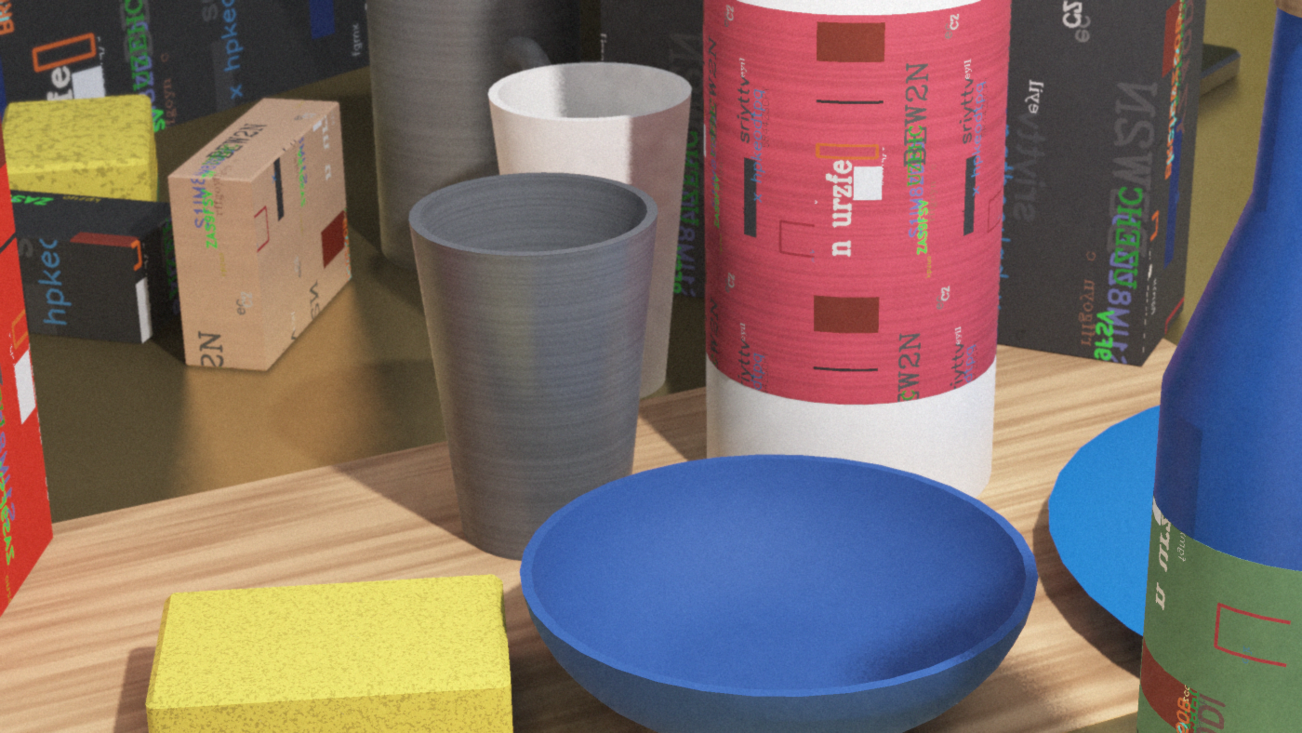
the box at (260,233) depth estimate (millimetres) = 824
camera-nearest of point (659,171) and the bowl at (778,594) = bowl at (778,594)
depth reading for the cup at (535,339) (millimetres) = 671
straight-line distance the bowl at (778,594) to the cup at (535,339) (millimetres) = 97
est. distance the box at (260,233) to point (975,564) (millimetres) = 294
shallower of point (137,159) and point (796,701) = point (796,701)
